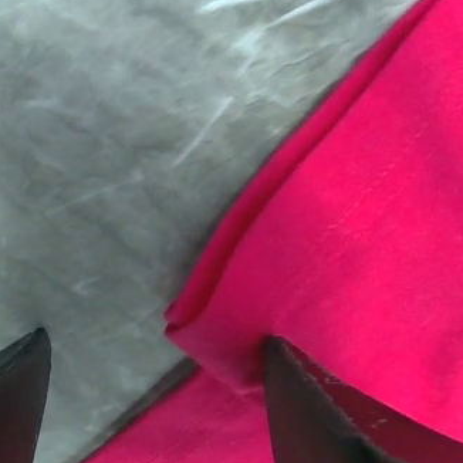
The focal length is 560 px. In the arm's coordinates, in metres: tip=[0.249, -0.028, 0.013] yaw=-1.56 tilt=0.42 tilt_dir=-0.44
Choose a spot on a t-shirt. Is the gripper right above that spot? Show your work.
T-shirt: pixel (435, 249)
Where the gripper would land: (151, 331)
Gap right in the picture ~ 0.079 m
Gap up in the picture ~ 0.021 m
Picture right, in the arm's axes = (cos(yaw), sin(yaw)) = (cos(-1.56), sin(-1.56)) = (0.011, -1.000)
Picture up, in the arm's axes = (-sin(yaw), cos(yaw)) = (1.000, 0.011)
Move = gap right * picture right + gap up * picture up = 0.079 * (0.011, -1.000) + 0.021 * (1.000, 0.011) = (0.022, -0.079) m
Goal = tip + move = (0.249, -0.028) + (0.022, -0.079) = (0.271, -0.107) m
Length of the move = sqrt(0.022**2 + (-0.079)**2) = 0.082 m
Lined up (within 0.02 m)? 0.082 >= 0.02, so no
